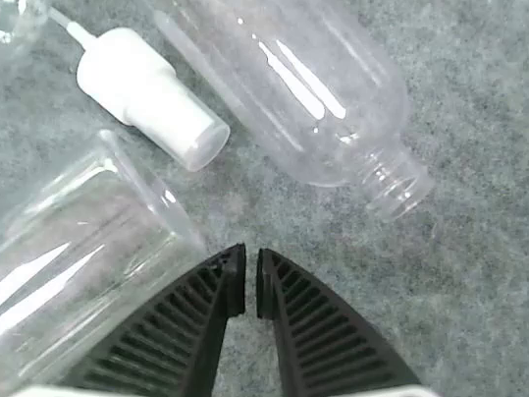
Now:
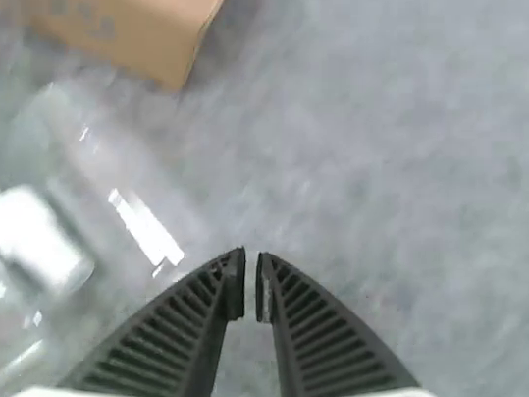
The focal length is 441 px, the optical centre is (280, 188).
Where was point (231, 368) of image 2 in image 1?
[420, 259]
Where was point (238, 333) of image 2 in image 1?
[428, 214]
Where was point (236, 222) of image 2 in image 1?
[417, 57]
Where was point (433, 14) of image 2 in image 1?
out of view
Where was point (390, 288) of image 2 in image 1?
out of view
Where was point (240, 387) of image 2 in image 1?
[435, 284]
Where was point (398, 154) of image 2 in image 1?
out of view
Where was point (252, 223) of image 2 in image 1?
[442, 56]
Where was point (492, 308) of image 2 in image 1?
out of view
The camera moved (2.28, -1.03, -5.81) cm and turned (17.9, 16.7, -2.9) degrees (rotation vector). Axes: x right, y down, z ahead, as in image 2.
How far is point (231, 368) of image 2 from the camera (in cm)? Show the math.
In image 1: (420, 259)
Lens distortion: small
Corrected for the turn = (420, 259) rotated by (-17.9, -16.7, 2.9) degrees = (286, 411)
Parallax in x = 286 - 231 = 55 px
Pixels from centre = 286 - 280 = 6 px
Depth = (focal length × move right - pixels from centre × move ahead) / parallax = (441 × 2.28 - 6 × (-5.81)) / 55 = (1005.48 - (-34.86)) / 55 = 1040.34 / 55 = 18.9 cm
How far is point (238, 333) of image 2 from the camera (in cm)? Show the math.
In image 1: (428, 214)
Lens distortion: small
Corrected for the turn = (428, 214) rotated by (-17.9, -16.7, 2.9) degrees = (294, 360)
Parallax in x = 294 - 238 = 56 px
Pixels from centre = 294 - 280 = 14 px
Depth = (focal length × move right - pixels from centre × move ahead) / parallax = (441 × 2.28 - 14 × (-5.81)) / 56 = (1005.48 - (-81.34)) / 56 = 1086.82 / 56 = 19.4 cm
